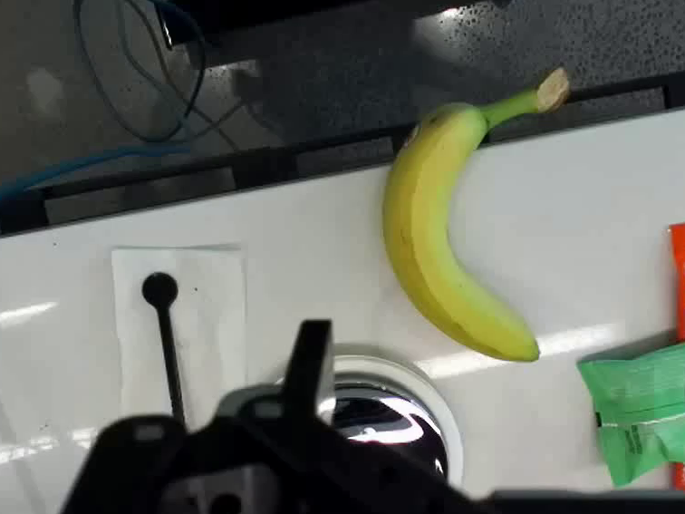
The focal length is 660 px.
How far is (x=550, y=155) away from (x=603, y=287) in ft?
0.314

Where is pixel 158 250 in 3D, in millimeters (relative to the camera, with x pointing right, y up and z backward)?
(-115, 4, -427)

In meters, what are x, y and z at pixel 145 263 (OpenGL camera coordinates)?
(-0.123, -0.004, -0.428)

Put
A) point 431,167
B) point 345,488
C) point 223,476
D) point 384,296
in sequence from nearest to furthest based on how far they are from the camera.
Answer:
point 345,488 → point 223,476 → point 431,167 → point 384,296

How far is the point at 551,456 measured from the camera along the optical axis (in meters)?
0.450

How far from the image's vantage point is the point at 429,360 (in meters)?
0.439

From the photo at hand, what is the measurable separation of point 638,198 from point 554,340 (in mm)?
108

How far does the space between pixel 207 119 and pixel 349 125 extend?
9.54 inches

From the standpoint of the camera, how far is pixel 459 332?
40.5 centimetres

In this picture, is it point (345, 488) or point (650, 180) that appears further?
point (650, 180)

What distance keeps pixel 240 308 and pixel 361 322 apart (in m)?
0.079

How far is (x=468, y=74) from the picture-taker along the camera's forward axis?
115.7cm

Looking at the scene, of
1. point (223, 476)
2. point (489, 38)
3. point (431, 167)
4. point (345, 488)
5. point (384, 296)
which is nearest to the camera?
point (345, 488)

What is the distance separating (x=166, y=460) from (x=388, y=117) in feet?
3.629

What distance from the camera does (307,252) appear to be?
42.8 cm

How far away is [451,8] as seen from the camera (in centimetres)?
113.8

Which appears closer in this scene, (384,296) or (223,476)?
(223,476)

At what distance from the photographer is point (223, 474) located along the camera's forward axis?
11.2cm

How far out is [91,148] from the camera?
1.189 metres

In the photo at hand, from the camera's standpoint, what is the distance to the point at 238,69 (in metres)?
1.154

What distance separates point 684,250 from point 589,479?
17.1 cm

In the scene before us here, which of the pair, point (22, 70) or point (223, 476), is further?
point (22, 70)

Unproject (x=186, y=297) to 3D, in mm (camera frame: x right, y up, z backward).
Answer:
(-99, -26, -431)
